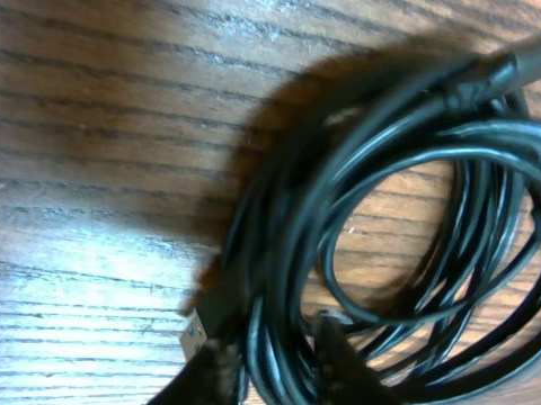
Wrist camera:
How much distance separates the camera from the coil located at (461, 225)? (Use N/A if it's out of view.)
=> Maybe 12.6 centimetres.
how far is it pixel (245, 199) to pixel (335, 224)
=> Straight line: 2.6 centimetres.
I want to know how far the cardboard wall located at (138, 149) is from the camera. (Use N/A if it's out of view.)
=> N/A
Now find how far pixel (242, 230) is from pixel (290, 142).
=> About 2.8 centimetres apart.
